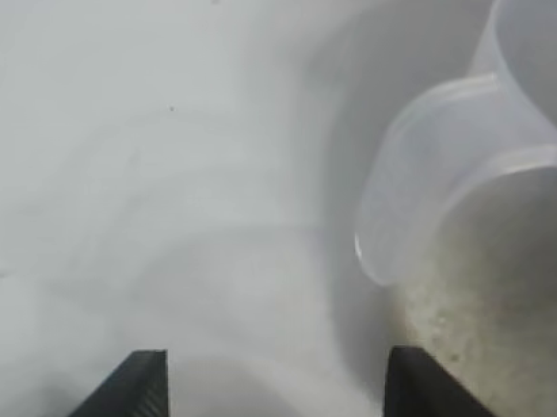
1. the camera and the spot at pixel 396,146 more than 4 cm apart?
yes
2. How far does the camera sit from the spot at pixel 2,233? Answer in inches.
~6.4 in
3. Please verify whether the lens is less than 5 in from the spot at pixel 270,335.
no
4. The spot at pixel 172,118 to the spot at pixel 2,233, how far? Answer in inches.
~2.4 in
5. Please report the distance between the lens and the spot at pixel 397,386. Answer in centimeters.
~11.1 cm
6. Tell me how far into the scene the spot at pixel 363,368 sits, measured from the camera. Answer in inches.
~6.2 in
